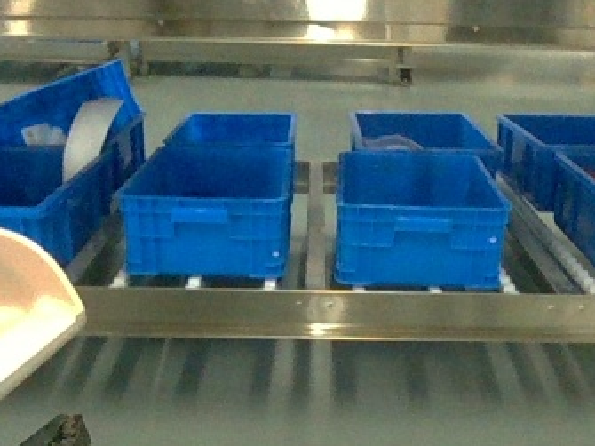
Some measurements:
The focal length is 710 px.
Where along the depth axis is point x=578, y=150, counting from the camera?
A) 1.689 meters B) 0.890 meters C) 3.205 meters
A
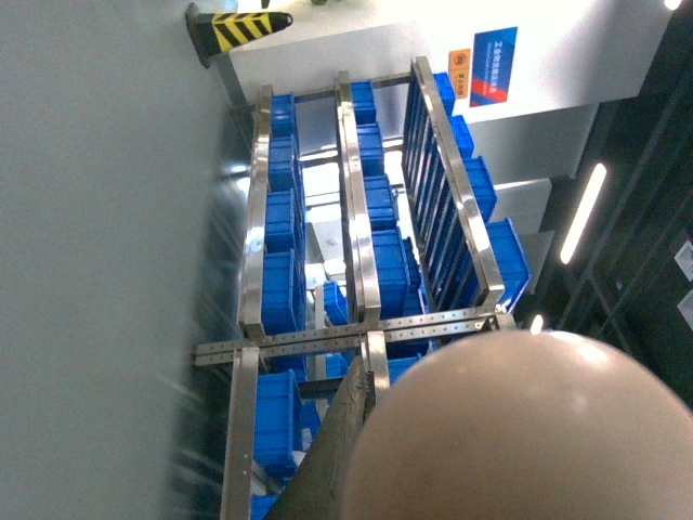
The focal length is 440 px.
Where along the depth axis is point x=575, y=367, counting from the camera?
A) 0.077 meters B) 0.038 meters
A
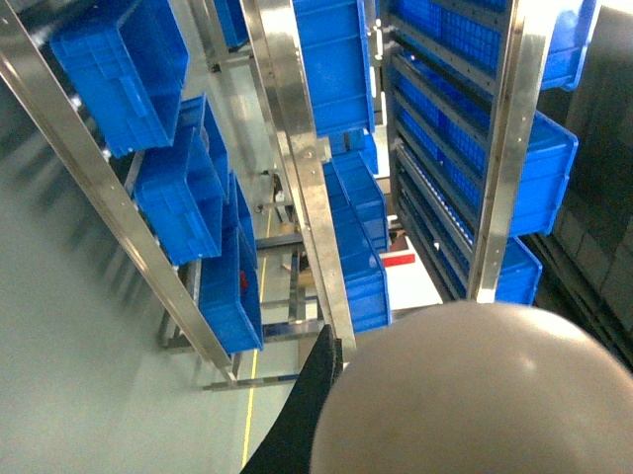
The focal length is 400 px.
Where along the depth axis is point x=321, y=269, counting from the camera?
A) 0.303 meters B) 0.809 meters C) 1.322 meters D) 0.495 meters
C
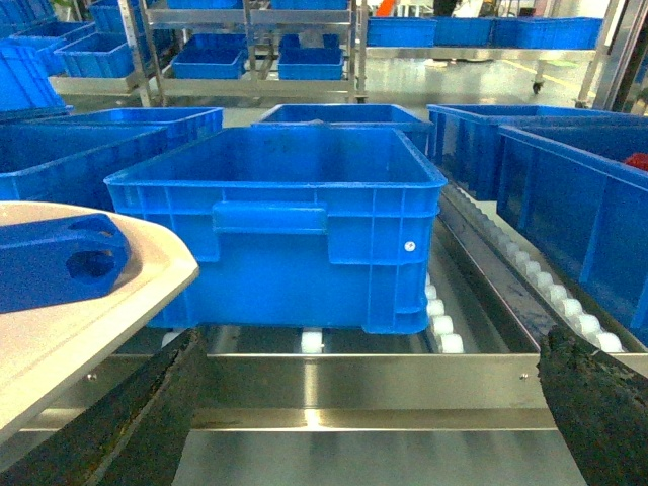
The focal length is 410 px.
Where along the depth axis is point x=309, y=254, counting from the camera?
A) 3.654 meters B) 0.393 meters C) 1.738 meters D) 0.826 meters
B
